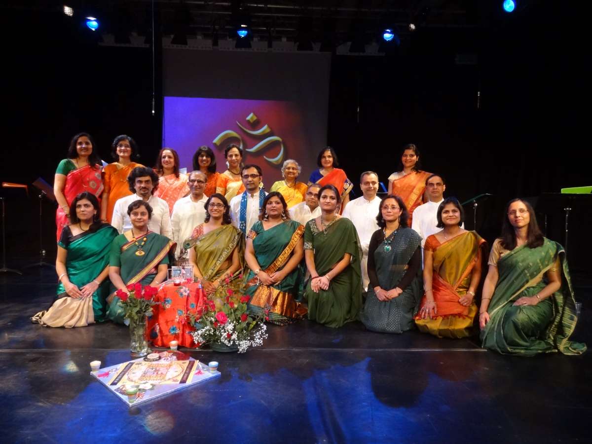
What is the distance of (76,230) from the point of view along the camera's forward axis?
3725 millimetres

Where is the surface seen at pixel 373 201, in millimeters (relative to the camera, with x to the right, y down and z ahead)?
(771, -203, 4516)

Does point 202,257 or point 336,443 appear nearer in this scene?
point 336,443

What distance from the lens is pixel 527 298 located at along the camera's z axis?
3098 millimetres

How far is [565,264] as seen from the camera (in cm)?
311

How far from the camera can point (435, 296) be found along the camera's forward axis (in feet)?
11.4

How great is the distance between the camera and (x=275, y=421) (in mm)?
2074

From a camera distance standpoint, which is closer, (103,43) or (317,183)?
(317,183)

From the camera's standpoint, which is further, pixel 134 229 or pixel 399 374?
pixel 134 229

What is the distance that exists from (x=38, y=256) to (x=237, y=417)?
19.7 ft

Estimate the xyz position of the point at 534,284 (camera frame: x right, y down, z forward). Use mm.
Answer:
(1644, 434, 3141)

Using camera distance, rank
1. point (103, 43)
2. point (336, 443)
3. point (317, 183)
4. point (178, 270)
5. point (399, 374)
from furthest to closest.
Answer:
point (103, 43) > point (317, 183) > point (178, 270) > point (399, 374) > point (336, 443)

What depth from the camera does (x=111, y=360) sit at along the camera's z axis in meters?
2.81

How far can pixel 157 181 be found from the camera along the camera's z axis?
13.6ft

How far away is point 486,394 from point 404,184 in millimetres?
2738

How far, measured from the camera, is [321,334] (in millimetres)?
3410

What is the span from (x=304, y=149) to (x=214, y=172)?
2598mm

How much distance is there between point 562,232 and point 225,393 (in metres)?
5.90

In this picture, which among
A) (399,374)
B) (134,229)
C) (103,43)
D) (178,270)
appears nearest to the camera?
(399,374)

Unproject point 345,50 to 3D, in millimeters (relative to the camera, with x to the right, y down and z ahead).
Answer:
(815, -2828, 7480)

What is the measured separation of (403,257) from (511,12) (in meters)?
3.94

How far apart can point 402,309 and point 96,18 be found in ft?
18.0

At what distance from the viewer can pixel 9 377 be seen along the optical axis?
2.54 meters
